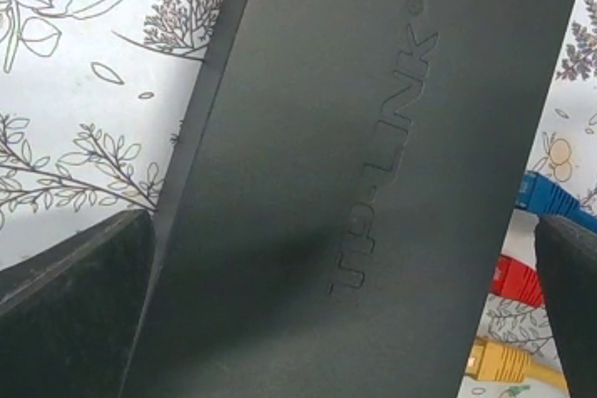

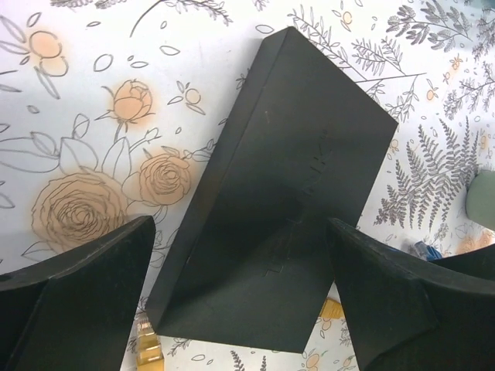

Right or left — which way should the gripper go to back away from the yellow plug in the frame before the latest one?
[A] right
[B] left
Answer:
B
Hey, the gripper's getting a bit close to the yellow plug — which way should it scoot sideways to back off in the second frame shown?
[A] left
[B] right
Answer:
B
